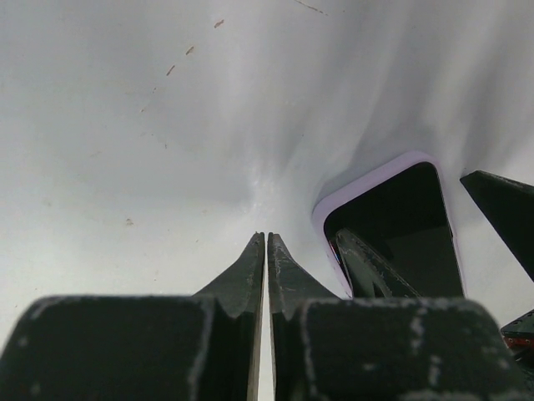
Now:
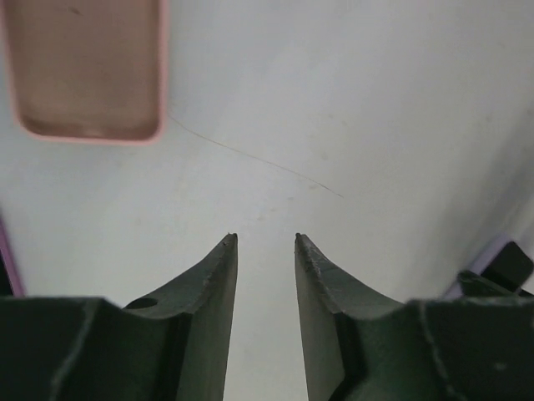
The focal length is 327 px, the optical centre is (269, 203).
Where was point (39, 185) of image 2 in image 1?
out of view
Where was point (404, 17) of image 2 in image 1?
out of view
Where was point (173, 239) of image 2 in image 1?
[14, 124]
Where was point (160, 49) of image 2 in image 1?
out of view
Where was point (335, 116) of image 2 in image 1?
out of view
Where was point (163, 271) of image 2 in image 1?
[21, 186]
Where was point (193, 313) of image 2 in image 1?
on the gripper
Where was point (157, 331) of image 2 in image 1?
on the gripper
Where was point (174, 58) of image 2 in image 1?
out of view
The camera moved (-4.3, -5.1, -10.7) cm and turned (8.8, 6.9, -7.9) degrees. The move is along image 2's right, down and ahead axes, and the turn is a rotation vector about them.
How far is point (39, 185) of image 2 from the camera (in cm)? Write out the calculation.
In image 1: out of view, so can't triangulate
Depth ≈ 18.7 cm
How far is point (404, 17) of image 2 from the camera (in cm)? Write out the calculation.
In image 1: out of view, so can't triangulate
Depth ≈ 21.9 cm
